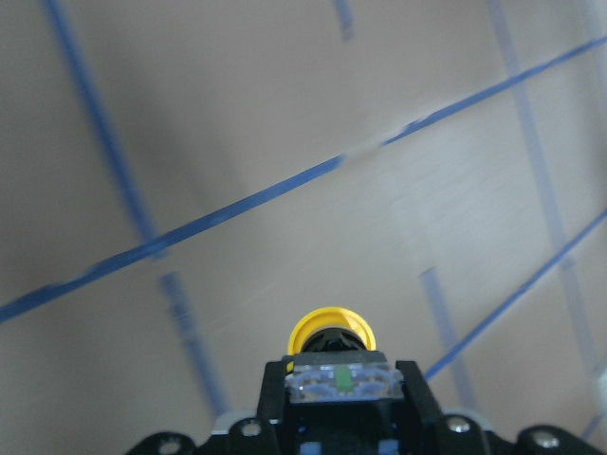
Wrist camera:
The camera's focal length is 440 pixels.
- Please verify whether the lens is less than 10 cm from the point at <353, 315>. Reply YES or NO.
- NO
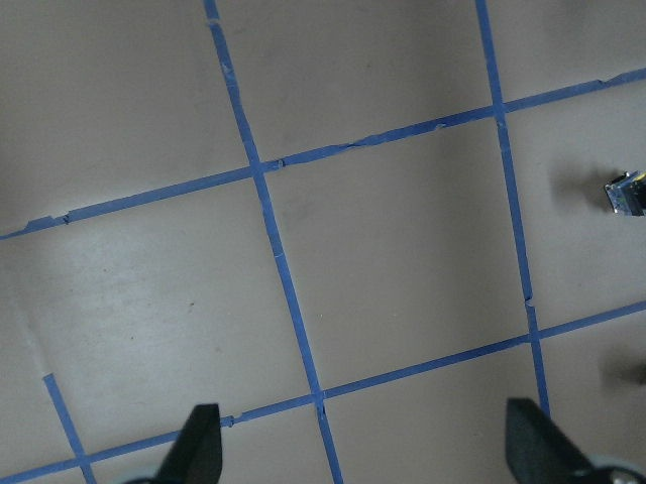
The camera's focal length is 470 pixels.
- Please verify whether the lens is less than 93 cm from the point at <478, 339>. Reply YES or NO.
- YES
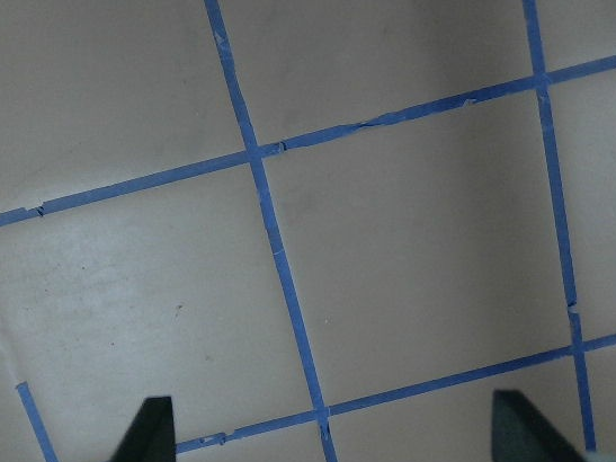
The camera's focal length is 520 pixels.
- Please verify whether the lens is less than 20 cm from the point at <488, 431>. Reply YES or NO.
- NO
